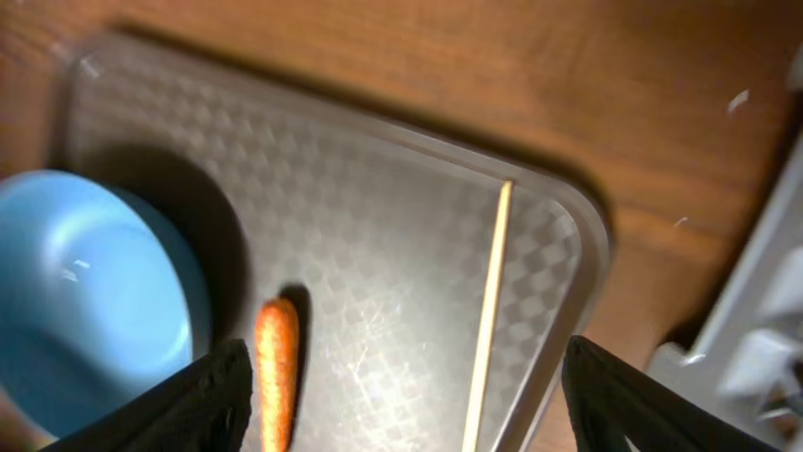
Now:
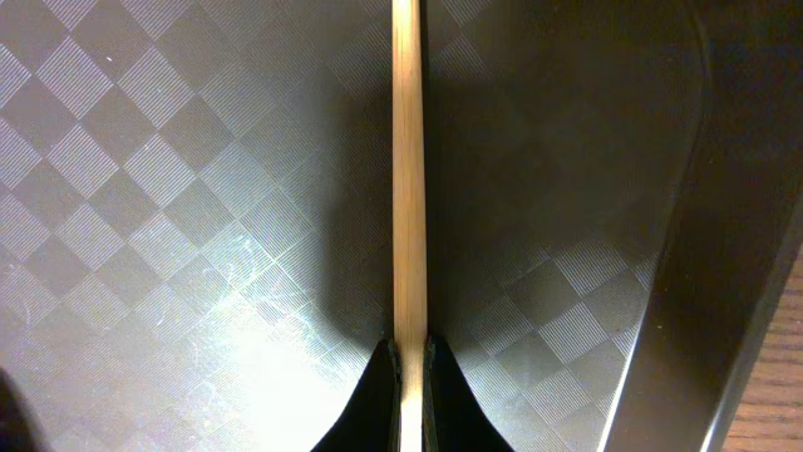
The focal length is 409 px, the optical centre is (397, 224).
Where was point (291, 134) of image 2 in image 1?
[439, 239]
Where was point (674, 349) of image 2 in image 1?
[554, 345]
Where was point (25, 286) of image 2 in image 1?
[330, 265]
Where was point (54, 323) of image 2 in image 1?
[335, 280]
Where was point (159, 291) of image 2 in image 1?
[377, 279]
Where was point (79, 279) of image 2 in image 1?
[350, 267]
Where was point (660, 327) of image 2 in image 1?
[552, 336]
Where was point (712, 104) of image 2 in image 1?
[579, 263]
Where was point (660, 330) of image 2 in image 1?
[552, 338]
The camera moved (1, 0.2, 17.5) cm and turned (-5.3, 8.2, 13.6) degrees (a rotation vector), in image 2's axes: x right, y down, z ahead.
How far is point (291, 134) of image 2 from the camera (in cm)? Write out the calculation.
In image 1: (439, 239)
Lens distortion: small
Corrected for the turn = (439, 239) rotated by (5.3, -8.2, -13.6) degrees = (379, 198)
Parallax in x = 379 - 291 = 88 px
Pixels from centre = 379 - 397 = -18 px
Depth = (focal length * move right - pixels from centre * move ahead) / parallax = (409 * 1 - (-18) * 17.5) / 88 = (409 - (-315)) / 88 = 724 / 88 = 8.2 cm
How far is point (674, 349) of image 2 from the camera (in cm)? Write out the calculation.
In image 1: (554, 345)
Lens distortion: small
Corrected for the turn = (554, 345) rotated by (5.3, -8.2, -13.6) degrees = (506, 270)
Parallax in x = 506 - 674 = -168 px
Pixels from centre = 506 - 397 = 109 px
Depth = (focal length * move right - pixels from centre * move ahead) / parallax = (409 * 1 - 109 * 17.5) / (-168) = (409 - 1907.5) / (-168) = -1498.5 / (-168) = 8.9 cm
